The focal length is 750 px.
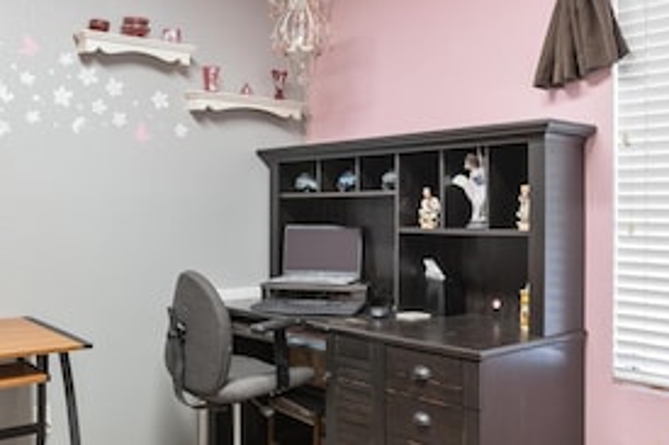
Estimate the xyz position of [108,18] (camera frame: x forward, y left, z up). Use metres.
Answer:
(3.51, 1.06, 0.95)

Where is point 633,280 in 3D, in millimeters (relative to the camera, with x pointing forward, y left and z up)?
(2848, -1137, -225)

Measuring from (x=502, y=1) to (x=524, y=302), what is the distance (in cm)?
132

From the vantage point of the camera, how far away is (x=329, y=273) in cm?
376

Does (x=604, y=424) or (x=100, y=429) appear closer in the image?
(x=604, y=424)

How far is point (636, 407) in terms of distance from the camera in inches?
111

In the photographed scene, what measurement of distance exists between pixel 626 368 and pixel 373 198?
4.87 ft

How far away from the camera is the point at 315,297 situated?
144 inches

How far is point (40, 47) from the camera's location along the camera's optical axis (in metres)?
3.29

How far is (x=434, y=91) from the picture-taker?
3569 millimetres

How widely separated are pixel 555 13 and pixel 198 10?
179 cm

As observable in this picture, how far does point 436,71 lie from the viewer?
3.56 m

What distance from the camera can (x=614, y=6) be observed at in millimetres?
2914

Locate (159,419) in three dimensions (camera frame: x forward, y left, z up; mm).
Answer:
(3636, 863, -973)

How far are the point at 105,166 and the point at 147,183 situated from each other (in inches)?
8.8

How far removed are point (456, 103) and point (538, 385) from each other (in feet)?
4.51

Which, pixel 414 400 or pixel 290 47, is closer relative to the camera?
pixel 414 400

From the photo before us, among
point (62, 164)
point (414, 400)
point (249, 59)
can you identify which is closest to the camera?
point (414, 400)

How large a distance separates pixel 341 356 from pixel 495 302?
0.73m

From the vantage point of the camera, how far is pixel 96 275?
3458 millimetres

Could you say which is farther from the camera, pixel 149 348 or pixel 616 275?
pixel 149 348

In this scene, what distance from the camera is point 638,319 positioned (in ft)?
9.28

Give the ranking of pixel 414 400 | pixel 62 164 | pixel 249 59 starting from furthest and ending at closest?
pixel 249 59 > pixel 62 164 > pixel 414 400
